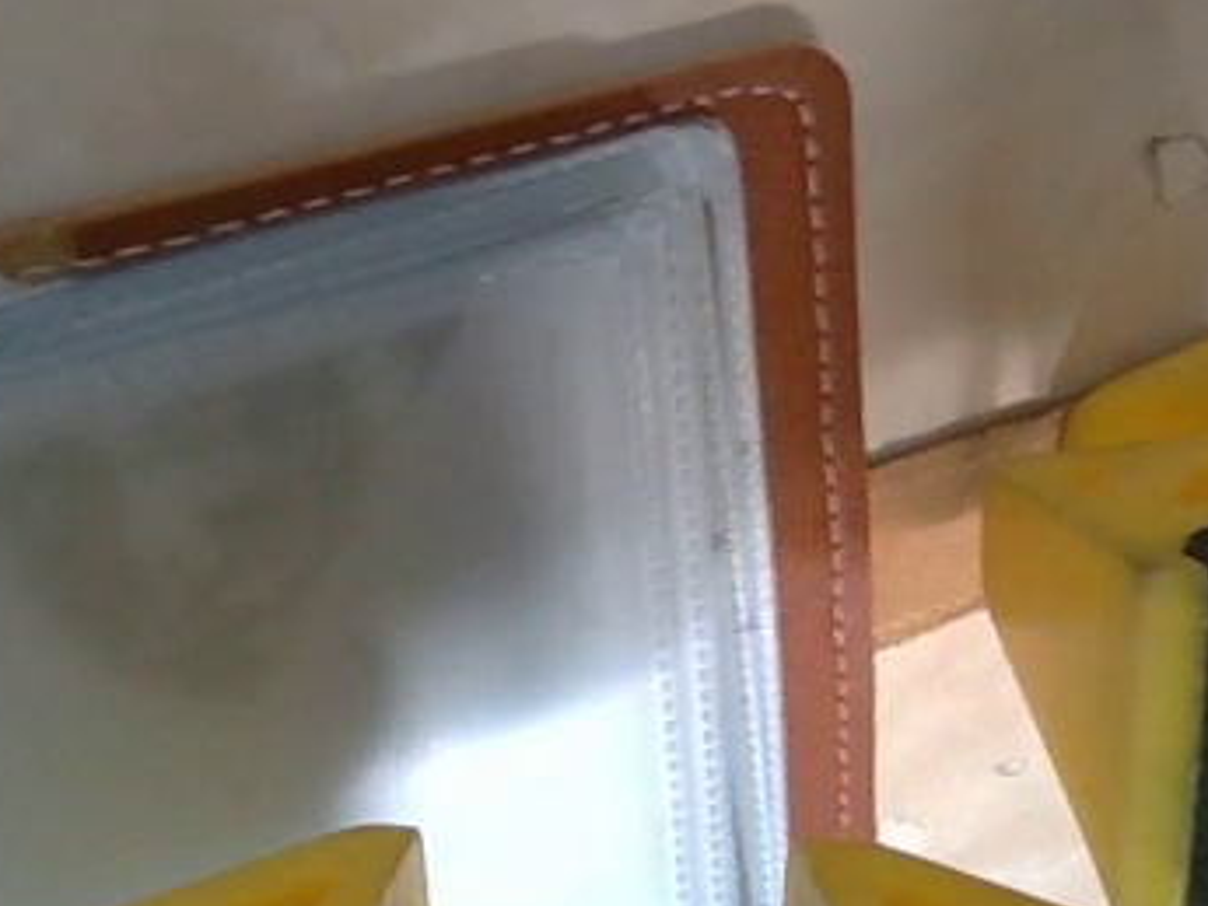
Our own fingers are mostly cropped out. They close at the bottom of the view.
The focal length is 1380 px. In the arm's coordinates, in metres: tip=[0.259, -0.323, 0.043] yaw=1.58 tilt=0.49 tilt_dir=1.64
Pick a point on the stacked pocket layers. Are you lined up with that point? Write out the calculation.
Stacked pocket layers: pixel (691, 701)
Going straight down, the gripper lands at: (514, 767)
Offset right in the image: about 0.017 m
Offset up in the image: about -0.001 m
Image right, in the arm's axes = (cos(yaw), sin(yaw)) = (cos(1.58), sin(1.58)) = (-0.009, 1.000)
Image up, in the arm's axes = (-sin(yaw), cos(yaw)) = (-1.000, -0.009)
Move = offset right * image right + offset up * image up = 0.017 * (-0.009, 1.000) + (-0.001) * (-1.000, -0.009) = (0.001, 0.017) m
Goal = tip + move = (0.259, -0.323) + (0.001, 0.017) = (0.260, -0.306) m
Length of the move = sqrt(0.001^2 + 0.017^2) = 0.017 m
Lined up (within 0.02 m)? 0.017 < 0.02, so yes
